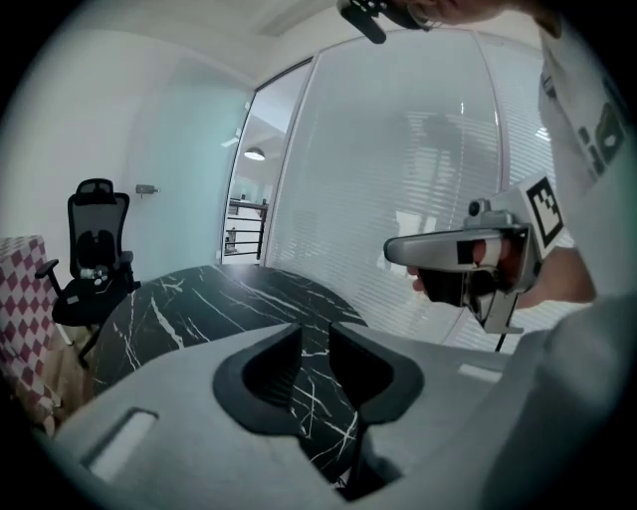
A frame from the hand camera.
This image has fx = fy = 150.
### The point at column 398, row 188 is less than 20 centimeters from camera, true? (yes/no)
no

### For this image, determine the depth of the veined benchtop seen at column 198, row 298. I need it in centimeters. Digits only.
39.7

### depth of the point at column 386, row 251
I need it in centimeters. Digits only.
13.3

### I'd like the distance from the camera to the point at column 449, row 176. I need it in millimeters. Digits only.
418

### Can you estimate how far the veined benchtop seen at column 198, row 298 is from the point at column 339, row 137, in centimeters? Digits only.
92.1

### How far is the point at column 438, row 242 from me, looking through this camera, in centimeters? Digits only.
10.2

